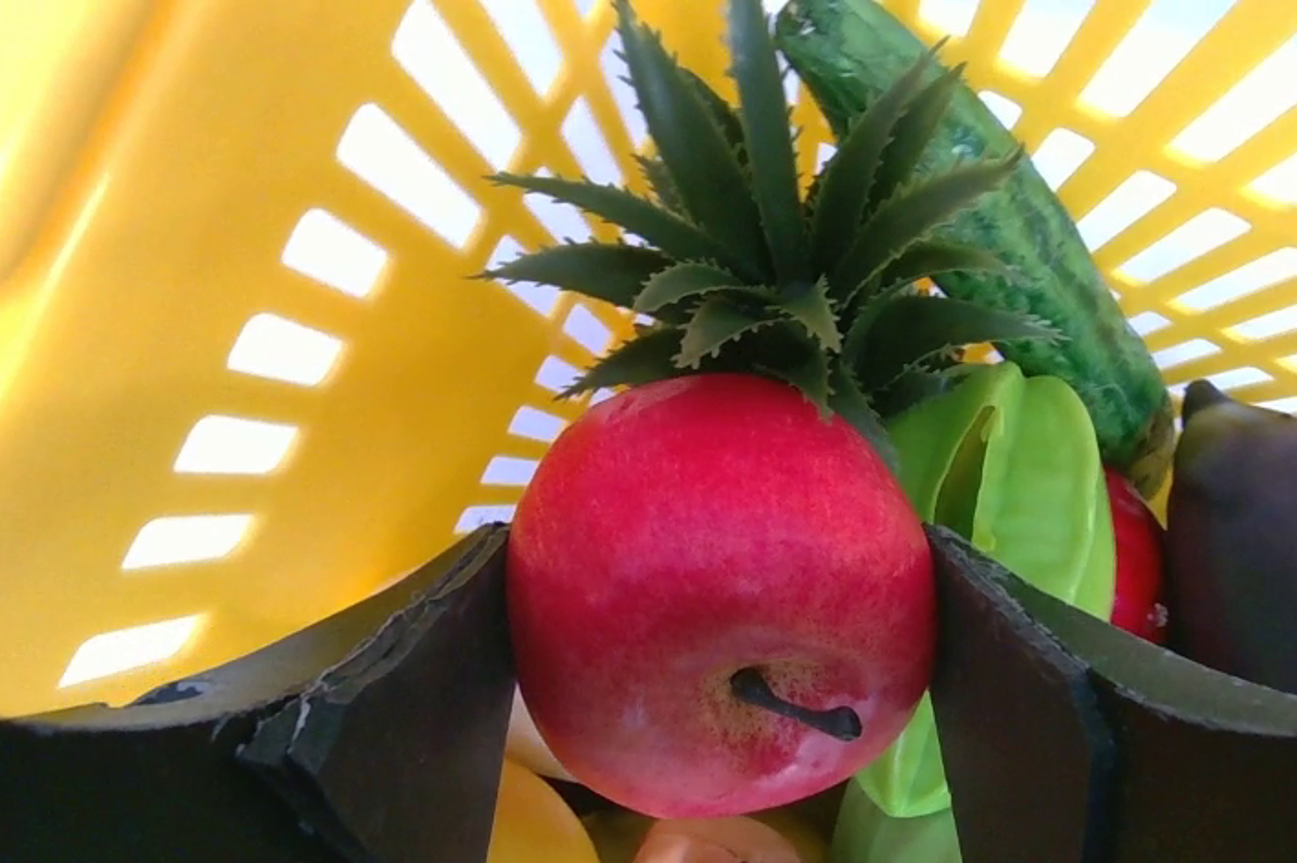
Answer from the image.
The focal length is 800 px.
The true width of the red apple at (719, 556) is 6.5 centimeters.
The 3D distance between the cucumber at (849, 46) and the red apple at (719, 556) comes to 8.4 centimeters.
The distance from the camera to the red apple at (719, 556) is 11.1 centimeters.
